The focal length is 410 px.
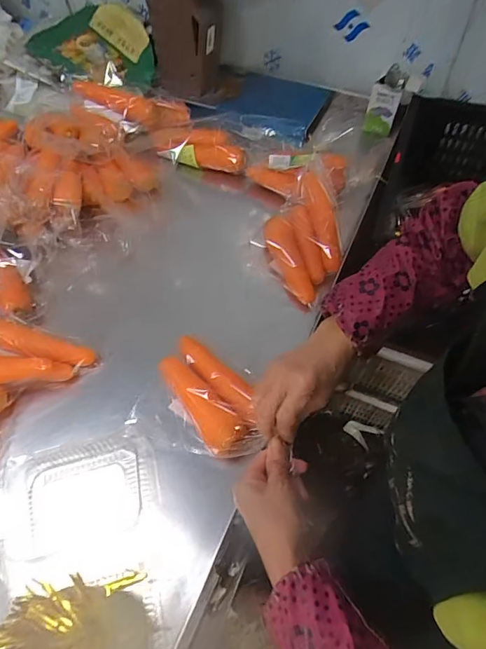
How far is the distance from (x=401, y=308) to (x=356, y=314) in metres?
0.06

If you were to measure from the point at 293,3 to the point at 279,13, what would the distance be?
0.04 metres

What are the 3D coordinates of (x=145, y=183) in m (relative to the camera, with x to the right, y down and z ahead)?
(-0.197, -0.285, 0.837)

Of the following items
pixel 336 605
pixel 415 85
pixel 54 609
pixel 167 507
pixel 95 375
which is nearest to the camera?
pixel 336 605

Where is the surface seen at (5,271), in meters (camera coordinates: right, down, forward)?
(-0.384, -0.086, 0.672)

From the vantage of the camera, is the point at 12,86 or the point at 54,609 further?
the point at 12,86

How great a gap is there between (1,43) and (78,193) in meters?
0.77

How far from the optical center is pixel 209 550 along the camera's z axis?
53.6 centimetres

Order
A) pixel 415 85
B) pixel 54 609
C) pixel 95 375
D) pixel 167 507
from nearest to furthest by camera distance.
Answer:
1. pixel 54 609
2. pixel 167 507
3. pixel 95 375
4. pixel 415 85

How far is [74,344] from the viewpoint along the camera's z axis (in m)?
0.65

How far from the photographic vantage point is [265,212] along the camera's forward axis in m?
0.88

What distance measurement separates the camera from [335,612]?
35.6cm

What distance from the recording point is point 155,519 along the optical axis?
0.54 m

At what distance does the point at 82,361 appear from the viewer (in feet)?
2.08

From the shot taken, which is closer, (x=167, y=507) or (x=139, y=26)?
(x=167, y=507)

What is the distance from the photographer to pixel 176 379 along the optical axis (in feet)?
1.89

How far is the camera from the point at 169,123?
2.917 feet

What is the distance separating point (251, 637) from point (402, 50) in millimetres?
1466

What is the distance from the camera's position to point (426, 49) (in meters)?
0.81

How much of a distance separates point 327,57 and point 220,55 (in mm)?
239

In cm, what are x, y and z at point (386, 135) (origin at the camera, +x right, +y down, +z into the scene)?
(31.0, -40.6, 89.1)

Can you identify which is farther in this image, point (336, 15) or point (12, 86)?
point (12, 86)

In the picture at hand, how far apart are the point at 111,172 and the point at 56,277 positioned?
21.9 centimetres
